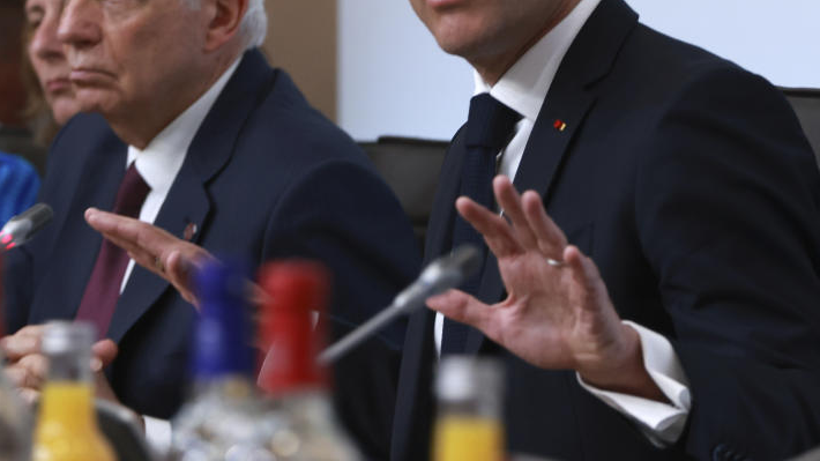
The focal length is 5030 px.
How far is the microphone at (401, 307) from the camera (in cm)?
349.4
